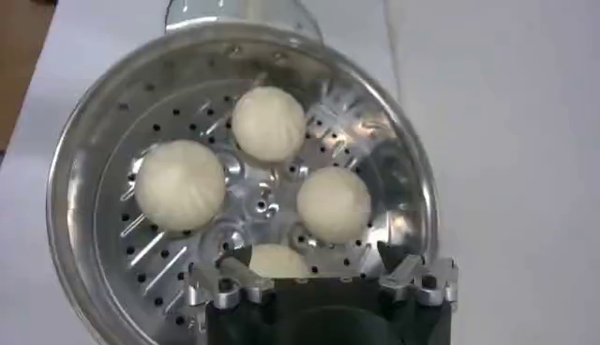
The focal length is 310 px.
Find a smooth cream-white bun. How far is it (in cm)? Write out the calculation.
Pixel: (180, 179)
Opposite edges: (135, 194), (224, 176)
Size in pixels = sqrt((224 - 135)^2 + (194 - 176)^2) = 91 px
True size ≈ 7.1 cm
Distance from the camera = focal length * true size / size in pixels = 310 * 7.1 / 91 = 24.2 cm
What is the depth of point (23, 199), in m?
0.368
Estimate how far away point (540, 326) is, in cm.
35.8
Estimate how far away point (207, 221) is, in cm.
26.2
